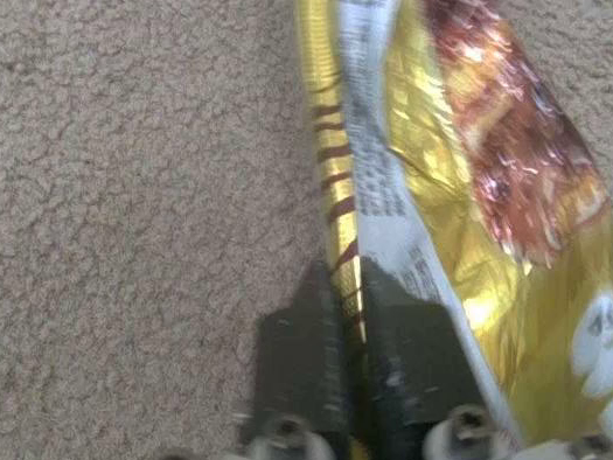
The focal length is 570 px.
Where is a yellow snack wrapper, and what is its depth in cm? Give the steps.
Pixel: (462, 182)
Edge pixels: (328, 249), (583, 140)
Size in pixels = sqrt((583 - 328)**2 + (249 - 140)**2) = 277 px
Physical size ~ 6.9 cm
Distance = focal length * physical size / size in pixels = 570 * 6.9 / 277 = 14.2 cm
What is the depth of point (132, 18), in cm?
16.1
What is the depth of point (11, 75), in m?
0.15
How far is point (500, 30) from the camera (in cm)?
15.2
